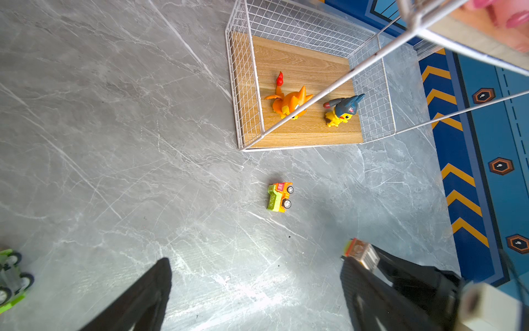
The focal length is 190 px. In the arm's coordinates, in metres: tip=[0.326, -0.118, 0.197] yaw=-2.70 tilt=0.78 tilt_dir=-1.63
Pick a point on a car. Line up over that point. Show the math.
Car: pixel (280, 190)
Going straight down, the gripper lands at: (199, 227)
Gap right in the image ≈ 0.117 m
Gap up in the image ≈ 0.048 m
Image right, in the arm's axes = (cos(yaw), sin(yaw)) = (cos(-2.70), sin(-2.70)) = (-0.904, -0.427)
Image up, in the arm's axes = (-sin(yaw), cos(yaw)) = (0.427, -0.904)
Move = gap right × image right + gap up × image up = 0.117 × (-0.904, -0.427) + 0.048 × (0.427, -0.904) = (-0.085, -0.093) m
Goal = tip + move = (0.326, -0.118) + (-0.085, -0.093) = (0.241, -0.211) m
Distance to move = √((-0.085)² + (-0.093)²) = 0.126 m
Lined up already (within 0.02 m)? 0.126 ≥ 0.02, so no
